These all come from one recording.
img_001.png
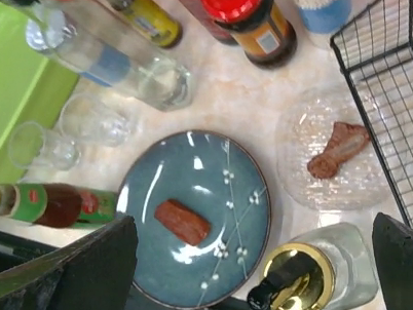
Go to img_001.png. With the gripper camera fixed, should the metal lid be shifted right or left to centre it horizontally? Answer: left
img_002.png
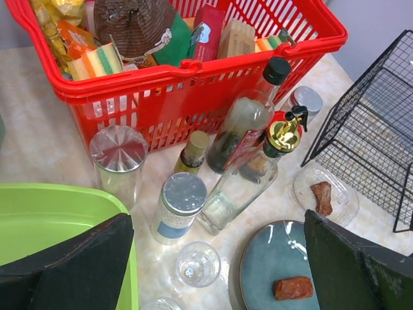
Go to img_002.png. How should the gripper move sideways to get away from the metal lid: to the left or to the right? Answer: right
